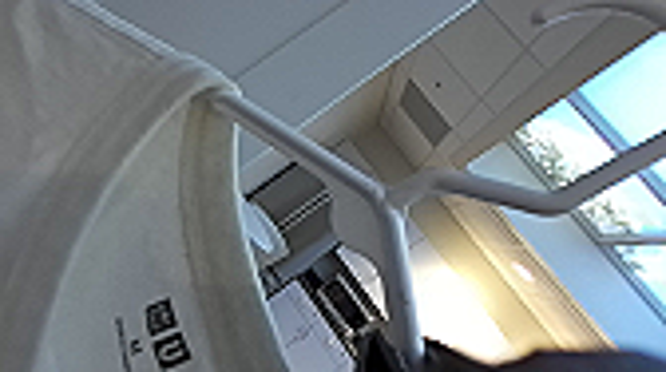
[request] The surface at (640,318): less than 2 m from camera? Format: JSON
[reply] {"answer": false}
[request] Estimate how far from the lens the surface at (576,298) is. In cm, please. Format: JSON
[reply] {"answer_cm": 327}
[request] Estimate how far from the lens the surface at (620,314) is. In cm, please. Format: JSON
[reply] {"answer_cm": 325}
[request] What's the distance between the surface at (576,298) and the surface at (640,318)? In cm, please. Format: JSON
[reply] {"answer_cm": 60}
